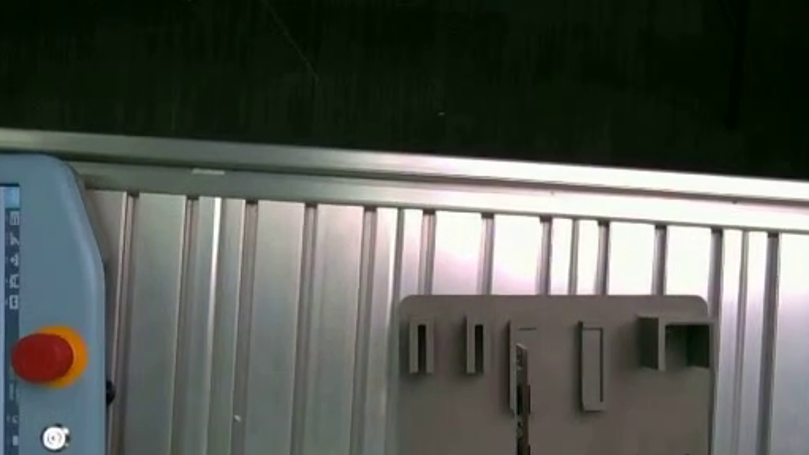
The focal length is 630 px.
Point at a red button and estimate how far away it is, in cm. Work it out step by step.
Position in the image: (43, 357)
Endpoints: (42, 333), (42, 382)
Span in pixels = 382 - 333 = 49 px
Actual span ≈ 2.9 cm
Distance from the camera = focal length · actual span / span in pixels = 630 · 2.9 / 49 = 37.3 cm
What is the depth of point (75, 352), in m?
0.38
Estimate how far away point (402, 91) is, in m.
1.24
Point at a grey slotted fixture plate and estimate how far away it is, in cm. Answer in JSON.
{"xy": [613, 446], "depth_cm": 42.0}
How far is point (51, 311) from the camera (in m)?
0.38
